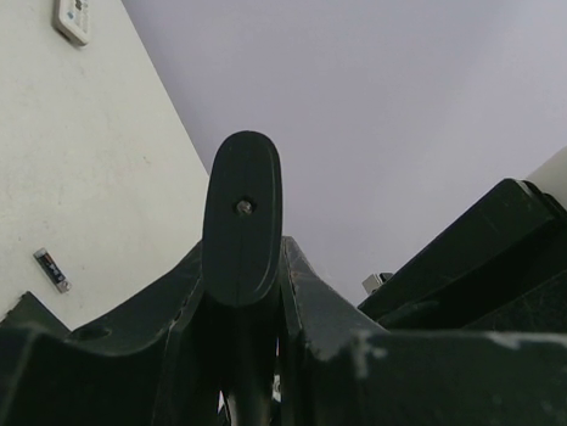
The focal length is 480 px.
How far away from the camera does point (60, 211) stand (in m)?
0.459

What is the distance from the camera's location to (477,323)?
0.172m

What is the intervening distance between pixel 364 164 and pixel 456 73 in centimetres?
20.7

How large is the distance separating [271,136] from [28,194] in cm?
47.4

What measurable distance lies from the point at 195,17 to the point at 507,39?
20.45 inches

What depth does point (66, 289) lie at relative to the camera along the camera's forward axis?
1.377 feet

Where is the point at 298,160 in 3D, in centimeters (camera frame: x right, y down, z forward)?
(2.6, -9.3, 83.7)

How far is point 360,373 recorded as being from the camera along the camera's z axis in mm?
33

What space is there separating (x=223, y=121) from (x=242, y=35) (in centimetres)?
15.2

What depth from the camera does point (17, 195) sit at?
41.8 cm

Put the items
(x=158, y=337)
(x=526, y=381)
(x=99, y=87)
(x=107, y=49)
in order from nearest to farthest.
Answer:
(x=526, y=381) < (x=158, y=337) < (x=99, y=87) < (x=107, y=49)

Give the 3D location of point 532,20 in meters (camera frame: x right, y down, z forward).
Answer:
(0.384, -0.298, 0.730)

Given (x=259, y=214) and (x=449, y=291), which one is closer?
(x=259, y=214)

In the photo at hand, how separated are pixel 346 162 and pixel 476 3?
0.322 meters

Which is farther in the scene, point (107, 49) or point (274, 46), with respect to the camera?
point (274, 46)

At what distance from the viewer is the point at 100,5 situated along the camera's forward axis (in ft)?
2.392

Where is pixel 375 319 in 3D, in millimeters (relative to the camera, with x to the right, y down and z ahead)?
(34, 39, 179)

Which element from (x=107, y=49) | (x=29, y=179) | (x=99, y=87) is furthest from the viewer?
(x=107, y=49)

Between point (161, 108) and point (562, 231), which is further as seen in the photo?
point (161, 108)

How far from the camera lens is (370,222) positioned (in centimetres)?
83.5

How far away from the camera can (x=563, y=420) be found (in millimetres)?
32

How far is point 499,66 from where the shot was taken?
0.751 m

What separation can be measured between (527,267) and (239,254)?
142 mm
